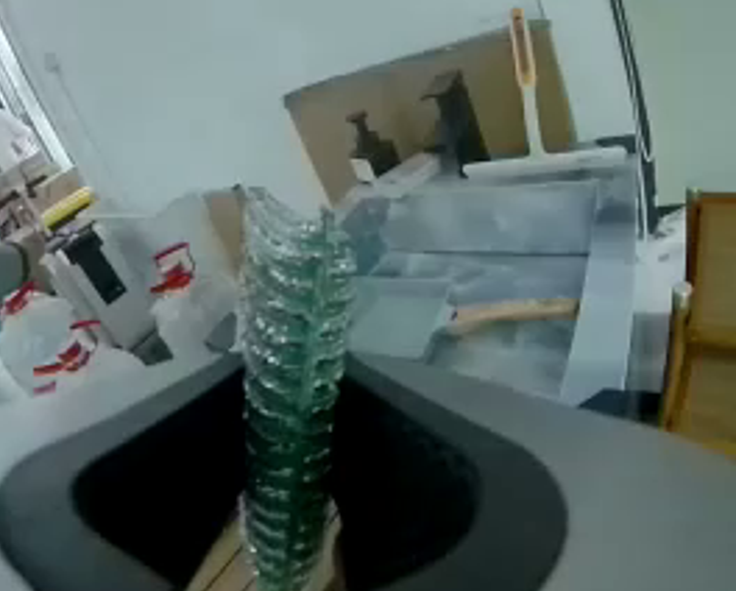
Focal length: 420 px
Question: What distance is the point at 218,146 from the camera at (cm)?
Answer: 115.8cm

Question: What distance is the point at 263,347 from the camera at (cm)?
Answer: 9.0cm

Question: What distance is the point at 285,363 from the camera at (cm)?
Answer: 8.9cm

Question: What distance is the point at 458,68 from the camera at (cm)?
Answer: 65.1cm

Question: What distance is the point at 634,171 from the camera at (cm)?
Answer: 52.5cm

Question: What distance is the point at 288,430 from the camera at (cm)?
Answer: 9.4cm

